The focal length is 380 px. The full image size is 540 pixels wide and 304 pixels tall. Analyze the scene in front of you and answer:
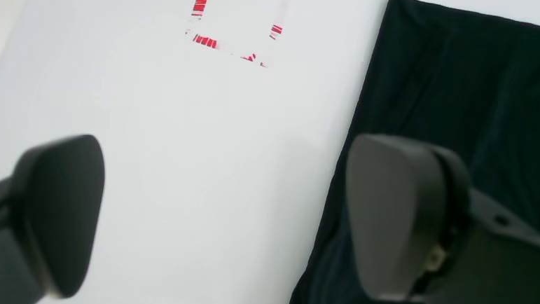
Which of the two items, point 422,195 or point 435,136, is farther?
point 435,136

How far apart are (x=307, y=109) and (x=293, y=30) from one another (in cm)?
8.0

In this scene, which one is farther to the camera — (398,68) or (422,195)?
(398,68)

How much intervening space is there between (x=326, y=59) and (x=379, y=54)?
0.053m

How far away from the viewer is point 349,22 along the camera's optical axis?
38.6 cm

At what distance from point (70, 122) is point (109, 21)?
0.331 feet

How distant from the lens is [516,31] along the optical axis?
417 millimetres

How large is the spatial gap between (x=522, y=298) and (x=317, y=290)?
25.2 centimetres

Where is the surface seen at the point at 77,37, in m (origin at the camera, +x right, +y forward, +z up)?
(-0.170, 0.330, 0.101)

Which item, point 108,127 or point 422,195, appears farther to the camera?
point 108,127

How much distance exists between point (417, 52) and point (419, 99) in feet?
0.156

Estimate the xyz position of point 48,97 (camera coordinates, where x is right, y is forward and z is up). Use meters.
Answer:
(-0.187, 0.310, 0.046)

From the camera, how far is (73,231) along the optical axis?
8.9 cm

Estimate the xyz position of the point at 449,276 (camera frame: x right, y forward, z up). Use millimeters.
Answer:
(37, 80, -26)

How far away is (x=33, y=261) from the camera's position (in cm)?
7.5

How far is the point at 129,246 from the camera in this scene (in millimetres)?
290

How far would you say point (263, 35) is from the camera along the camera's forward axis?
365 millimetres

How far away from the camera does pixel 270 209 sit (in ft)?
1.048

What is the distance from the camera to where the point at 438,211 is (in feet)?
0.249

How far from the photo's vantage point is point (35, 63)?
12.44 inches

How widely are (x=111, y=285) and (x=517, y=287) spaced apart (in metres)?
0.282
